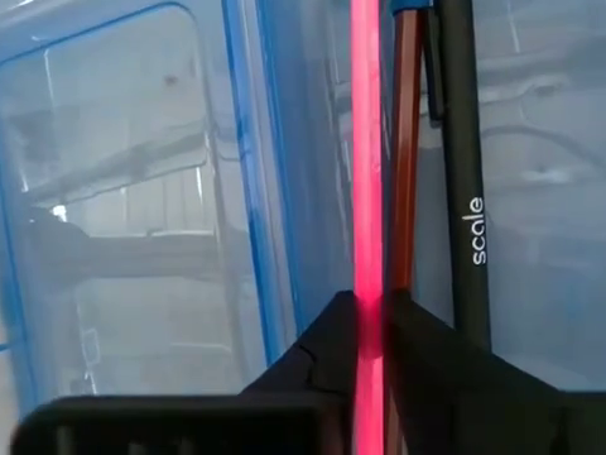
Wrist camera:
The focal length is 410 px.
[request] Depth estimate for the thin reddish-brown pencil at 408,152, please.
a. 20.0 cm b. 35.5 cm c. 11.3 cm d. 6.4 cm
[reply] c
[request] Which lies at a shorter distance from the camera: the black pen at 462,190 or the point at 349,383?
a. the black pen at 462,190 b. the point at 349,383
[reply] b
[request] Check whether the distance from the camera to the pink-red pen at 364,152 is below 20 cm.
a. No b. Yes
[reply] b
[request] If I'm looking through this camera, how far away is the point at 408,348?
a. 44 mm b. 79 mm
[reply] b
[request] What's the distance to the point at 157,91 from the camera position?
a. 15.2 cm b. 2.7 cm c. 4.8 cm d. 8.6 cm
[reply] a
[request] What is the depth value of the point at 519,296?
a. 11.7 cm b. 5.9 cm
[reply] a
